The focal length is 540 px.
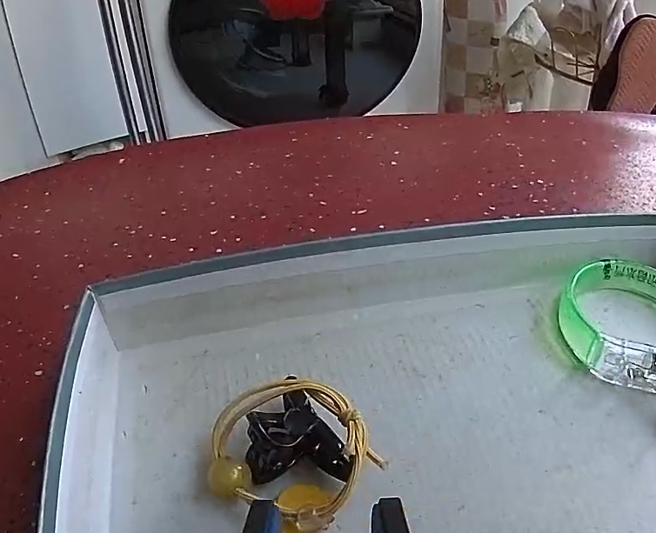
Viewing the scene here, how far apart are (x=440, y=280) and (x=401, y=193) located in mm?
95

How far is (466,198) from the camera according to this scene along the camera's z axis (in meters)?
0.30

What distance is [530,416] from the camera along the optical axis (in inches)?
6.87

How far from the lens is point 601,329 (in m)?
0.21

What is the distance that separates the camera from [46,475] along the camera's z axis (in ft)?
0.42

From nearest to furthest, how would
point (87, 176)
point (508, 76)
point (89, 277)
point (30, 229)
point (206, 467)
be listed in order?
1. point (206, 467)
2. point (89, 277)
3. point (30, 229)
4. point (87, 176)
5. point (508, 76)

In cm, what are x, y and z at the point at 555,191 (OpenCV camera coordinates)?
(13.7, -5.0, 30.7)

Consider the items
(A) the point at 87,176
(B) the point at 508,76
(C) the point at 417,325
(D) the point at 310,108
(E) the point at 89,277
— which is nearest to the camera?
(C) the point at 417,325

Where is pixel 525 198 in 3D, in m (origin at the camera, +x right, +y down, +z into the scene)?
(0.114, -0.043, 0.299)

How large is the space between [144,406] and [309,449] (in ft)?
0.23

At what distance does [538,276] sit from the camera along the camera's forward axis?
0.23 meters

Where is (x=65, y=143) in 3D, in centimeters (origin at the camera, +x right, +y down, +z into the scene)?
(-55.3, -28.8, 104.0)

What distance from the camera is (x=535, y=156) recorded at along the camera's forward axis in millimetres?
345

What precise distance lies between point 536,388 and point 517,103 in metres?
0.90

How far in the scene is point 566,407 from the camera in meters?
0.18

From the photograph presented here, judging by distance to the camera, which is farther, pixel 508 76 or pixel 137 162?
pixel 508 76

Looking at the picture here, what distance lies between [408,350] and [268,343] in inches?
2.14

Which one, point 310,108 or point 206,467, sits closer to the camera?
point 206,467

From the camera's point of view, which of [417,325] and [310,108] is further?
[310,108]

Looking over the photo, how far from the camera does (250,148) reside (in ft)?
1.18

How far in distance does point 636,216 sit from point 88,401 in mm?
245

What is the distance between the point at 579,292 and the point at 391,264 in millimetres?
87

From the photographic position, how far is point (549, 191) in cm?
30.6
